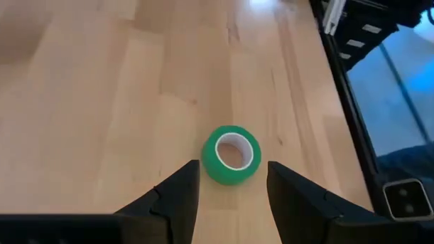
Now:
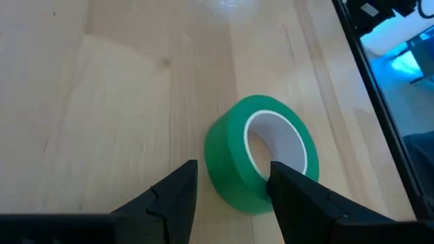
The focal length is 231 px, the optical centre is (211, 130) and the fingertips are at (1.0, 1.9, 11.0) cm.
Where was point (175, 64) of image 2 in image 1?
[199, 102]
